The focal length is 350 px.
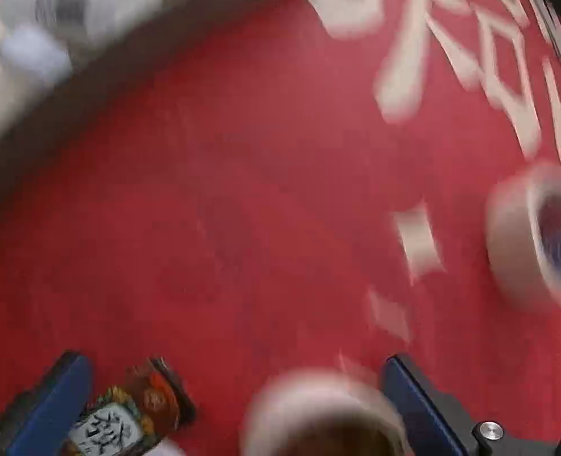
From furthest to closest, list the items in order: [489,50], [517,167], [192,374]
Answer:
1. [489,50]
2. [517,167]
3. [192,374]

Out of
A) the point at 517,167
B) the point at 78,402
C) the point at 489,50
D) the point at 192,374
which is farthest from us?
the point at 489,50

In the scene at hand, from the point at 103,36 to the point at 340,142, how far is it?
102 mm

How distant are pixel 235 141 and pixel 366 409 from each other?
104 mm

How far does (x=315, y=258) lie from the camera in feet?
0.407

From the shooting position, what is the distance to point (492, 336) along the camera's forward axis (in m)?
0.129

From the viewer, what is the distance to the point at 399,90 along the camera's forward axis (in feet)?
0.501

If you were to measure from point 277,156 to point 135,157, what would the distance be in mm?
54

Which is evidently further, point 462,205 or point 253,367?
point 462,205

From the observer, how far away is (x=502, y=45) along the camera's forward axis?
18.8cm

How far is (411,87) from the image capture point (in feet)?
0.508

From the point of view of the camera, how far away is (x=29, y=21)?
96 millimetres

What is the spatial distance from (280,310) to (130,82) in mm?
106

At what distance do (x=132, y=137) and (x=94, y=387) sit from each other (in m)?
0.095

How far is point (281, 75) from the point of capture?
0.469 ft

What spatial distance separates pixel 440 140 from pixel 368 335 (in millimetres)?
95

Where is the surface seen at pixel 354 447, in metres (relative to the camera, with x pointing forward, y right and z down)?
(0.105, 0.029, 0.077)

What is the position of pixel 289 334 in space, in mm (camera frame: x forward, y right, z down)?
(116, 3, 36)

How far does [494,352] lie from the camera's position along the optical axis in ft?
0.418

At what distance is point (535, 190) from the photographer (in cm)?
11.6

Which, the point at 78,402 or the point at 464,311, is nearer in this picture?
the point at 78,402

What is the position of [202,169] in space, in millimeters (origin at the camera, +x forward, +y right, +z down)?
(126, -28, -22)
